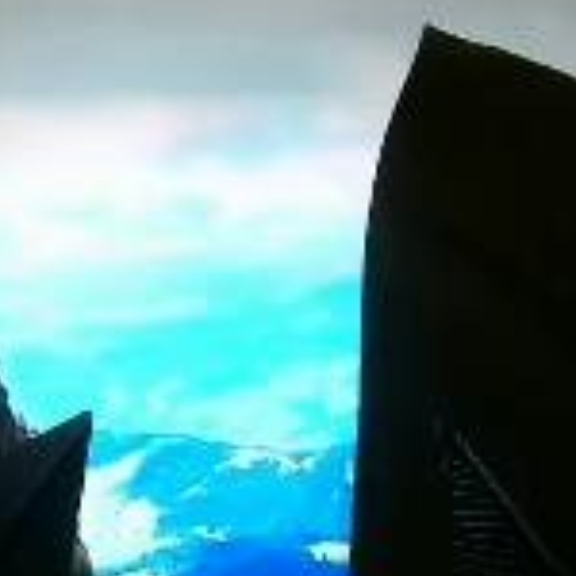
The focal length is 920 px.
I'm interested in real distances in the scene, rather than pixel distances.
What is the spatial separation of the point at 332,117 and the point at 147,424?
0.222 meters

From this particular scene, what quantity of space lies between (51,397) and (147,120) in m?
0.177

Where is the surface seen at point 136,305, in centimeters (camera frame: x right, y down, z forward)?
(-8.4, 1.0, 50.9)

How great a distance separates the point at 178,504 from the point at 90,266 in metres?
0.139

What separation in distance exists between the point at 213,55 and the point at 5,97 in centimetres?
13.0

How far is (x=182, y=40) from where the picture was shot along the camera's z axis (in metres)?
0.575

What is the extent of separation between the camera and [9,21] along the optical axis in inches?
21.92

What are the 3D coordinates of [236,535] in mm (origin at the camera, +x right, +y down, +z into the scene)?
(-27, 130, 482)

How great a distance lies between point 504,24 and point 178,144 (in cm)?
24.0

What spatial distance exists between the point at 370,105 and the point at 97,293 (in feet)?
0.689

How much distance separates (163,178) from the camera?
0.538 meters

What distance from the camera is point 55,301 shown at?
500 mm

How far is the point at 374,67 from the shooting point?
59.3 centimetres

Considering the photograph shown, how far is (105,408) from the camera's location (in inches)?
19.15

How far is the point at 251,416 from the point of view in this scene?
0.502 meters

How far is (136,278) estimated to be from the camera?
51.4 centimetres

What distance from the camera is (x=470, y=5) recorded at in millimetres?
624

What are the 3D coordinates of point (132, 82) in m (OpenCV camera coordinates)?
(-0.094, -0.125, 0.557)
